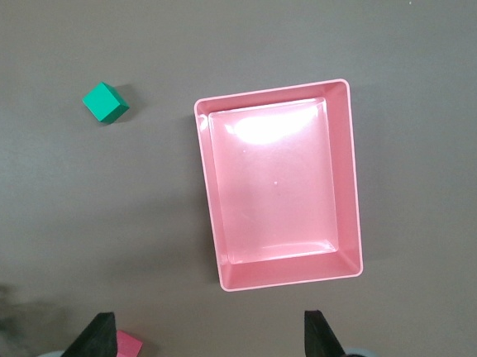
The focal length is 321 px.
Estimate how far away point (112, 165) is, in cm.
61.6
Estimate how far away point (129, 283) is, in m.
0.66
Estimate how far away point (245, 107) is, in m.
0.59
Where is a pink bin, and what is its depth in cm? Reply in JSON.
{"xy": [346, 174], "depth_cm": 54.2}
